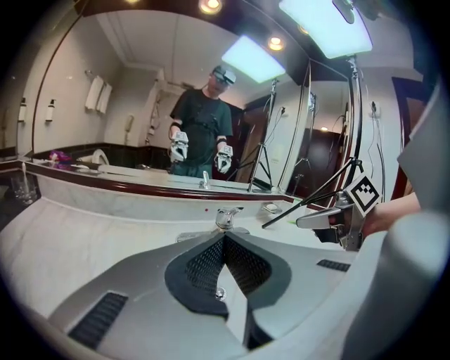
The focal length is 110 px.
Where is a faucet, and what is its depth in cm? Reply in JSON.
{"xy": [225, 219], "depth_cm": 29.0}
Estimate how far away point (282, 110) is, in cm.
91.7
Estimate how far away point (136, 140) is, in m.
1.234
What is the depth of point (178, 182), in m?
0.704
